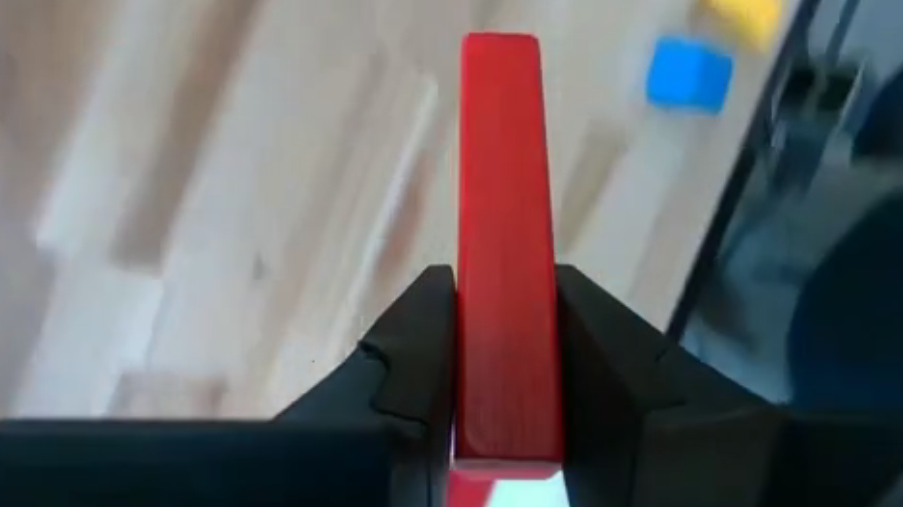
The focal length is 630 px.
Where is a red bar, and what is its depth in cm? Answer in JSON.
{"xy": [508, 394], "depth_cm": 7.9}
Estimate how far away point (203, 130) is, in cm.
23.8
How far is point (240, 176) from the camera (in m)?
0.249
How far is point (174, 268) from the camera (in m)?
0.244
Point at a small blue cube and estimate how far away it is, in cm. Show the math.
Position in the image: (693, 68)
Opposite edges: (651, 66), (728, 85)
Apparent size = sqrt((728 - 651)^2 + (85 - 66)^2) = 79 px
True size ≈ 4.2 cm
Depth = focal length * true size / apparent size = 630 * 4.2 / 79 = 33.5 cm
